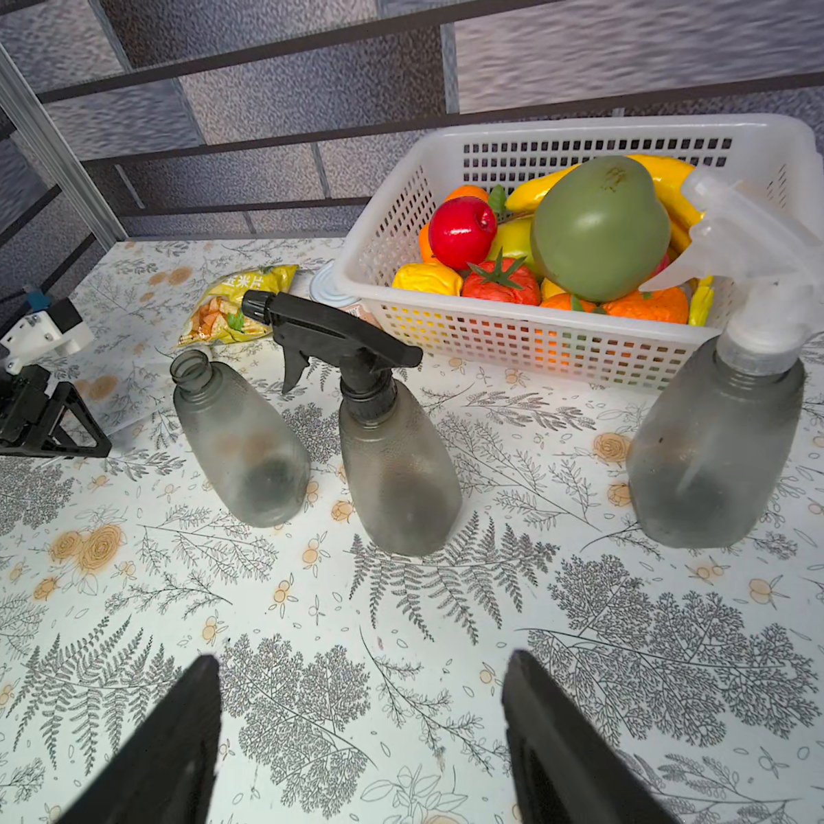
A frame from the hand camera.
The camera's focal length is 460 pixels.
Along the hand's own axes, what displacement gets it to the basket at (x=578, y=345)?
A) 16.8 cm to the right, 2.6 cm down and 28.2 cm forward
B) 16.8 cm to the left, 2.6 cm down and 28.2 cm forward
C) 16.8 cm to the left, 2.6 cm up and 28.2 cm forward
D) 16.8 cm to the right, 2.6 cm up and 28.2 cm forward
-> A
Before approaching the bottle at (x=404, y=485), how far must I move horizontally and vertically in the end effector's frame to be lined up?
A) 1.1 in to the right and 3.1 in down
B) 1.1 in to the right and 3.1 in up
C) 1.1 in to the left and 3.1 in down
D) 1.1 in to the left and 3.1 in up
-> A
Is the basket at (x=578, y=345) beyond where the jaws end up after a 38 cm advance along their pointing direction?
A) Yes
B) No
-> B
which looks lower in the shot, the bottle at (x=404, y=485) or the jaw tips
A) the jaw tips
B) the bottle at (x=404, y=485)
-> A
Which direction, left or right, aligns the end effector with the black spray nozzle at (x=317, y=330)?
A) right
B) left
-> B
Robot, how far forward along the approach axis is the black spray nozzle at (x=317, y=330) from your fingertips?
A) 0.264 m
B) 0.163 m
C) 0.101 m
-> B
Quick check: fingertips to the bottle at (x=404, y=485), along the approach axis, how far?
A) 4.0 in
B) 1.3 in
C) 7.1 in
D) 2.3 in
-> C
